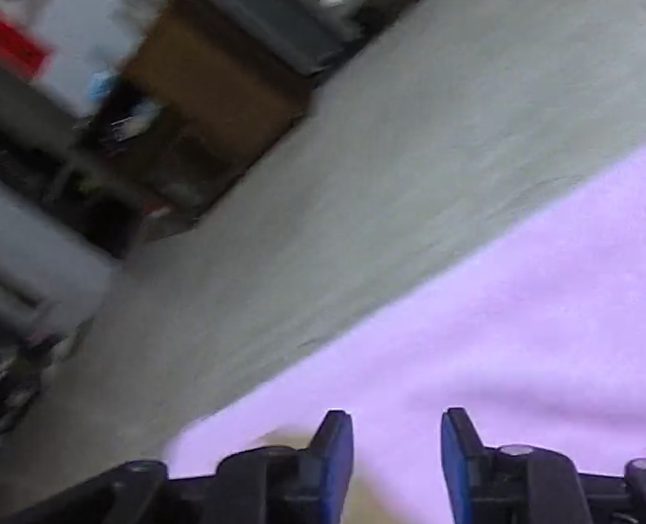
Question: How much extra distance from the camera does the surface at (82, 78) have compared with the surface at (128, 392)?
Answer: Just about 0.40 metres.

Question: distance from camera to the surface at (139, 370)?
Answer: The surface at (139, 370) sits about 2.14 metres away.

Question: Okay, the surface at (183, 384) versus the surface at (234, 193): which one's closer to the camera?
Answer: It looks like the surface at (183, 384) is nearer.

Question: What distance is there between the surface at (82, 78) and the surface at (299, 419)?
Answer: Roughly 2.63 metres.

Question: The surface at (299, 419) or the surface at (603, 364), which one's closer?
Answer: The surface at (603, 364) is nearer the lens.

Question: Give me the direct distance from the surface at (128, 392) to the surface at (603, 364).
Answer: Roughly 2.15 metres.

